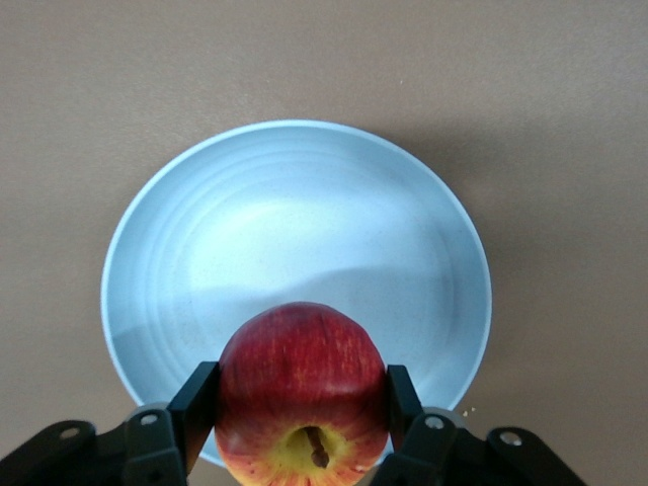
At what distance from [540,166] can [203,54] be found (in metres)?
0.185

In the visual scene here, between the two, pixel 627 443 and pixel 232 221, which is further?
pixel 627 443

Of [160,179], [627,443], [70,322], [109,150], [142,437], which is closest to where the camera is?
[142,437]

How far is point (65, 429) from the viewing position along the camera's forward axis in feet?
0.337

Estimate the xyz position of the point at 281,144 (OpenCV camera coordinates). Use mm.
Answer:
(-22, -50, 190)

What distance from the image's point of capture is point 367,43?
0.193 m

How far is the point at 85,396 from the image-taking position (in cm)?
24.0

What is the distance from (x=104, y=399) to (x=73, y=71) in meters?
0.188

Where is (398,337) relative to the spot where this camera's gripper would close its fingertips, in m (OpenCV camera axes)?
(0.051, -0.011, 0.059)

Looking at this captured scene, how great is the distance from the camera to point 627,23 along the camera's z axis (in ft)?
0.635

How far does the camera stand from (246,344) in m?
0.142

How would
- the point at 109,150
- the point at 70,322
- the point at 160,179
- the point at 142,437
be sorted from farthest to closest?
the point at 70,322
the point at 109,150
the point at 160,179
the point at 142,437

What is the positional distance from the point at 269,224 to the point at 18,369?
0.585 ft

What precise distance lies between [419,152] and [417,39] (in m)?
0.055

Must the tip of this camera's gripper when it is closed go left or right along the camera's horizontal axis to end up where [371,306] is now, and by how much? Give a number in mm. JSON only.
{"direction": "right", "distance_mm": 35}

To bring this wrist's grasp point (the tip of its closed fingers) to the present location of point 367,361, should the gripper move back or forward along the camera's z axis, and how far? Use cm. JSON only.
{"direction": "back", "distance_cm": 2.3}

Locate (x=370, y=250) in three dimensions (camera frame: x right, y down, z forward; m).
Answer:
(0.023, 0.002, 0.213)

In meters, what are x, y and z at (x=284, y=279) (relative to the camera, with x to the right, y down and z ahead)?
(-0.024, 0.018, 0.218)

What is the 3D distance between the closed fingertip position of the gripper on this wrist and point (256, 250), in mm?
83

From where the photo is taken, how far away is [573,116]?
0.204 metres

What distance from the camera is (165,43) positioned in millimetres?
191

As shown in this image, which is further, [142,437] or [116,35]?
[116,35]

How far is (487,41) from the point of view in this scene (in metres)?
0.194

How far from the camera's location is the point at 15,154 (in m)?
0.202

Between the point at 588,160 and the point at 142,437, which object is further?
the point at 588,160

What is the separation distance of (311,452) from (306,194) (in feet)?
0.393

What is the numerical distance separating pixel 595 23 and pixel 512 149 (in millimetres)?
69
